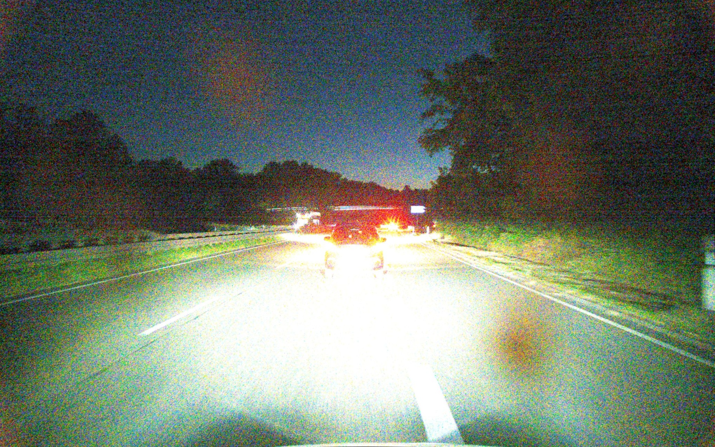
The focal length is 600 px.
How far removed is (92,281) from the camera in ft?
49.5

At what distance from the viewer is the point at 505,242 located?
2977 cm

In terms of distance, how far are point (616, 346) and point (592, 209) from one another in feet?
50.9

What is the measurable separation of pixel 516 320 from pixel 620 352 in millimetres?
2434

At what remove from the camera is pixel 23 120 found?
57.2 m

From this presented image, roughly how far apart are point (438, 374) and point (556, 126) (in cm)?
1618

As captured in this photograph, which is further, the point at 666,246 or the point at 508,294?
the point at 666,246

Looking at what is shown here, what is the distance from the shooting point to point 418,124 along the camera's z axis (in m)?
49.8

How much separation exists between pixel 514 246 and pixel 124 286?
19.1m

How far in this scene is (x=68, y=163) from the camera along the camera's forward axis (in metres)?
65.3

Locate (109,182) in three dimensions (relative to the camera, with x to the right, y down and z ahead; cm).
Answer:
(-2914, -406, 6900)

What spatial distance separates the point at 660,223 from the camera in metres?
16.3

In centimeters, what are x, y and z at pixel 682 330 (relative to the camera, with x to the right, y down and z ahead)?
(447, 147, 841)

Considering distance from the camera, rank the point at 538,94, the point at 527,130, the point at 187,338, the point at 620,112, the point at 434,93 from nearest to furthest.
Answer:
the point at 187,338, the point at 620,112, the point at 538,94, the point at 527,130, the point at 434,93

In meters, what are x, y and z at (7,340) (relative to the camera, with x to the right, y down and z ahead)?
(-4.59, 1.48, 7.76)

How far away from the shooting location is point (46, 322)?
30.1ft

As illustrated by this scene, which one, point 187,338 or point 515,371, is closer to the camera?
point 515,371

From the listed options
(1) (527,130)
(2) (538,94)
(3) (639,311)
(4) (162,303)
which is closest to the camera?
(3) (639,311)

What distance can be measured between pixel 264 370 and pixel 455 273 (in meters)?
12.9

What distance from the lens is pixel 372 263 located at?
15.3 metres

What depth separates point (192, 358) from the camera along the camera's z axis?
6.84 meters

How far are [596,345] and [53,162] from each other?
63711mm

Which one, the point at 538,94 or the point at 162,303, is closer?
the point at 162,303
